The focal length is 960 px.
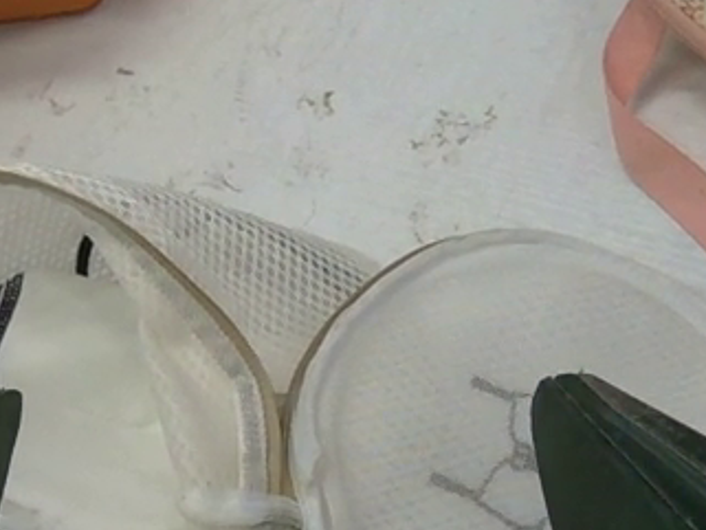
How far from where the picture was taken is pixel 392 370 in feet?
1.043

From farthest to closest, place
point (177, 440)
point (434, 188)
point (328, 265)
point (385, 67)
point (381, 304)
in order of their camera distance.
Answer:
point (385, 67) → point (434, 188) → point (328, 265) → point (381, 304) → point (177, 440)

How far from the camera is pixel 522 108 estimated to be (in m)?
0.409

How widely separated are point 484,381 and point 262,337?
0.080 meters

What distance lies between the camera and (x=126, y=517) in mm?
304

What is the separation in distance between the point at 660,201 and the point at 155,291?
19.3 centimetres

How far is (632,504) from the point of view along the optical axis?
112 mm

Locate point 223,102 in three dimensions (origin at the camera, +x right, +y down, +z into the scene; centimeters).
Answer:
(-6.5, -8.0, 47.0)

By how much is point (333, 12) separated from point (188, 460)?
27.0cm

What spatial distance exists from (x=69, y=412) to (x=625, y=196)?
0.736ft

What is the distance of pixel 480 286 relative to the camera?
0.332 meters

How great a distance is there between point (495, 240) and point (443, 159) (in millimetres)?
83

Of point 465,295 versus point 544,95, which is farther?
point 544,95

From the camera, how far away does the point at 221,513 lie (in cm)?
27.2

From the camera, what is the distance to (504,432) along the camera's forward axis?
315 mm

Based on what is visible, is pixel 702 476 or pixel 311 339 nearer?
pixel 702 476

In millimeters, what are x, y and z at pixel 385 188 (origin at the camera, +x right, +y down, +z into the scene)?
(14, -33, 413)

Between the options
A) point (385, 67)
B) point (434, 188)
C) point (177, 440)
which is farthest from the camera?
point (385, 67)

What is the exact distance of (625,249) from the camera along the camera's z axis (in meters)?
0.364

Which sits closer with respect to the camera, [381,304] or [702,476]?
[702,476]

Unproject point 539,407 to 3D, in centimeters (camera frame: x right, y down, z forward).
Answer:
(2.9, 2.2, 15.0)

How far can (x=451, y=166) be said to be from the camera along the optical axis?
1.337ft

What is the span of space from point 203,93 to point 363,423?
232mm
